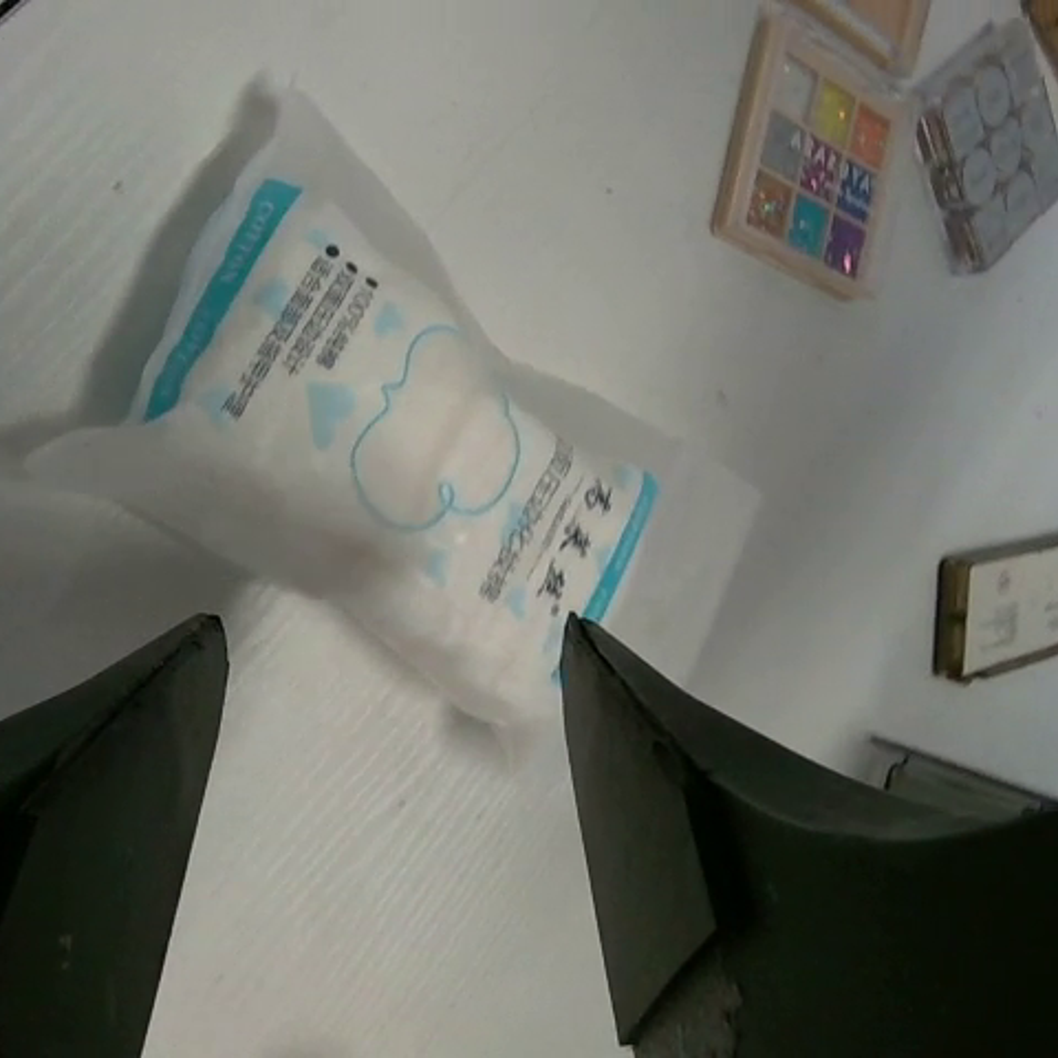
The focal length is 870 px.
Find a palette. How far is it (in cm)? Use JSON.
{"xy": [821, 126], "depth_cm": 28.4}
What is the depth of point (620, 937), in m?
0.106
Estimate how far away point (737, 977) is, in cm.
6.8
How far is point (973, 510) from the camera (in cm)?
35.7
